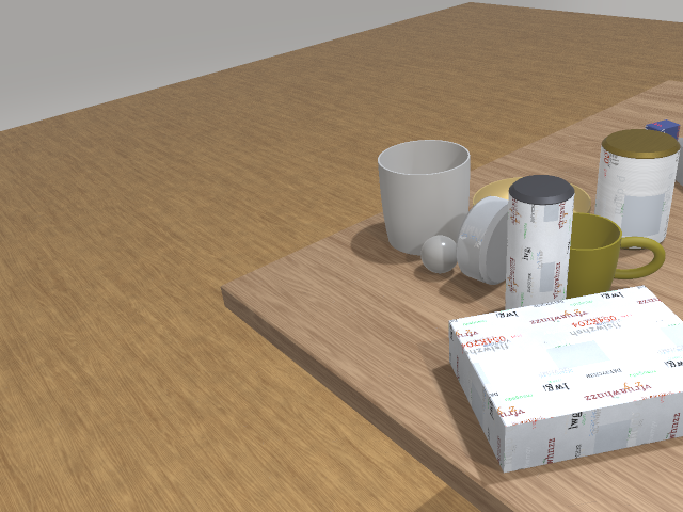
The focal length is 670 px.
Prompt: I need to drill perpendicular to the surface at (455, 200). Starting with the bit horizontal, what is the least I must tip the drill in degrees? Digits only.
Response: 2

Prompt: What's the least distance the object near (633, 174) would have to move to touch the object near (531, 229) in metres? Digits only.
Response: 0.128

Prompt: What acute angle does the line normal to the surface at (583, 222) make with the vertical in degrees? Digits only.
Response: 89

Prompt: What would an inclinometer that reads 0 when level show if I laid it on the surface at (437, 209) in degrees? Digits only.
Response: 88

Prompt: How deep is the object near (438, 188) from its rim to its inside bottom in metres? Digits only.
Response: 0.092

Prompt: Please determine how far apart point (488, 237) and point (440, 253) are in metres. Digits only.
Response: 0.066

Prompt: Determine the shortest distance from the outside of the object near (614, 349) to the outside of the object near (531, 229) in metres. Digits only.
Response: 0.016

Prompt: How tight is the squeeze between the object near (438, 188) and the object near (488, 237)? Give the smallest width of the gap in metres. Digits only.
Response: 0.043

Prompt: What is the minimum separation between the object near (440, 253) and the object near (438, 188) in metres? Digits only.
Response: 0.011

